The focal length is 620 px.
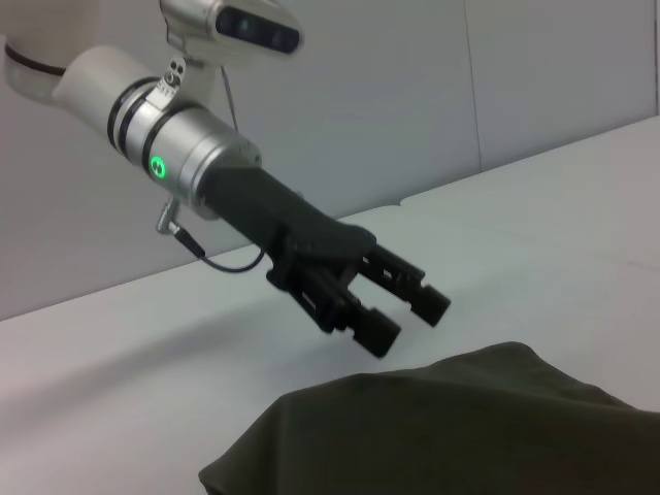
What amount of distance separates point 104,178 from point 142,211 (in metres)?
0.062

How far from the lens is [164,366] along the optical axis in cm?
55.7

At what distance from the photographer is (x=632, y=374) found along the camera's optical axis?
0.400 meters

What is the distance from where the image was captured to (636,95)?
3.822 feet

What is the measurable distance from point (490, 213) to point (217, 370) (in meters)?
0.432

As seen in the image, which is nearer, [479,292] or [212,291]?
[479,292]

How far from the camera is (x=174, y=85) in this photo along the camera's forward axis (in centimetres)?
45.1

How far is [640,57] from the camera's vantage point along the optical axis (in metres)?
1.145

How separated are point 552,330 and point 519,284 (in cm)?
10.0

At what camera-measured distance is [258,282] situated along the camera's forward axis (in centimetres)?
72.5

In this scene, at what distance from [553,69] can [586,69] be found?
0.250 ft

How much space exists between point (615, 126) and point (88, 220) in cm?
92.2

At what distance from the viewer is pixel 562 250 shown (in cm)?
63.5

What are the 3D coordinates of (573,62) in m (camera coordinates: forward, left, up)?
(1.081, -0.407, 0.320)

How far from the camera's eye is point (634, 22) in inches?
43.96

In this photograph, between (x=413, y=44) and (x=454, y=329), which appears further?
(x=413, y=44)

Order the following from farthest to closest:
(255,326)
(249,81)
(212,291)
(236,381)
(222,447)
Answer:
(249,81), (212,291), (255,326), (236,381), (222,447)

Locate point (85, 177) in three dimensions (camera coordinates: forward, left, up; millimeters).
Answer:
(770, 307, 87)

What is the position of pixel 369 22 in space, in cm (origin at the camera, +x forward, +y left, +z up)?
(89.9, -4.8, 32.5)

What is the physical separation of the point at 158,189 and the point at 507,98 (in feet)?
1.922

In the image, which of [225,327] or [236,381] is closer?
[236,381]

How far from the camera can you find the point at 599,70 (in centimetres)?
111.1

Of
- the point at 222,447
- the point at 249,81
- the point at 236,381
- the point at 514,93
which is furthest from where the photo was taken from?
the point at 514,93
